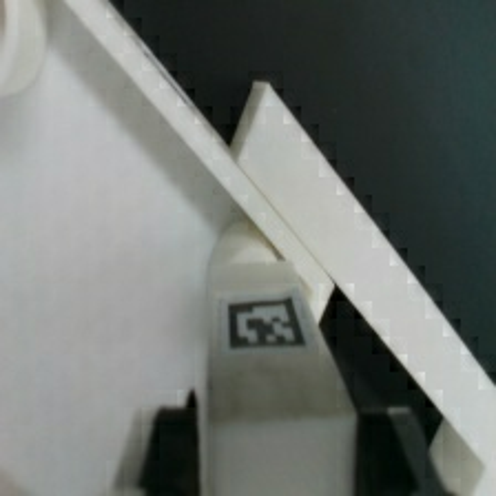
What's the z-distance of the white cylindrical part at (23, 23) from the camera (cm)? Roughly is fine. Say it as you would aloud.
eleven centimetres
